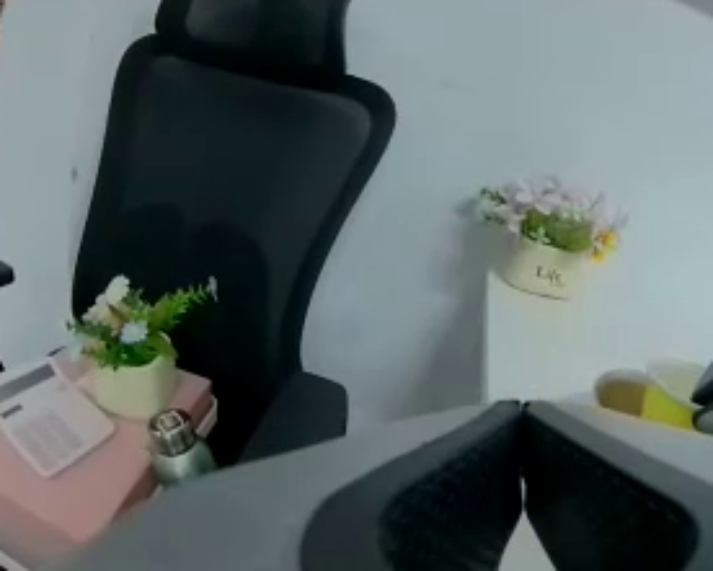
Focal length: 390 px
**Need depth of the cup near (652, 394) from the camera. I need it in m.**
0.197 metres from the camera.

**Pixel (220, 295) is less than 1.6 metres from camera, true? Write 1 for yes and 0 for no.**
1

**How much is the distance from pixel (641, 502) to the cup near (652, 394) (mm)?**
Estimated: 192 millimetres.

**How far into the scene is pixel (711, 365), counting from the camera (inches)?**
About 6.6 inches.

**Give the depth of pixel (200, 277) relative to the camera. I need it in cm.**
Its depth is about 64.6 centimetres.

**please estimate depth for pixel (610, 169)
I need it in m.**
Around 0.546 metres.

